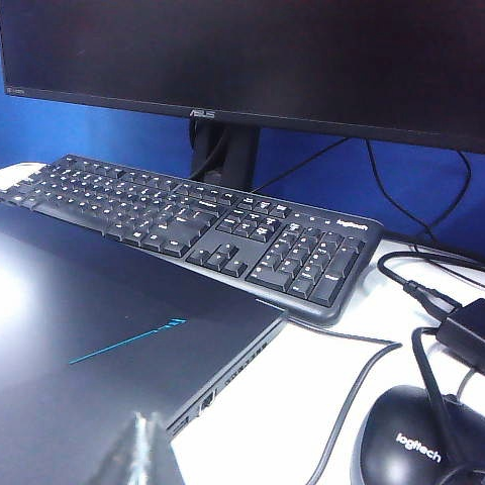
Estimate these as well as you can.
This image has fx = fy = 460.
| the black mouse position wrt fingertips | 107 mm to the right, 115 mm down, 75 mm forward |
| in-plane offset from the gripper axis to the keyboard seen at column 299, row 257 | 105 mm to the right, 150 mm down |
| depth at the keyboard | 420 mm |
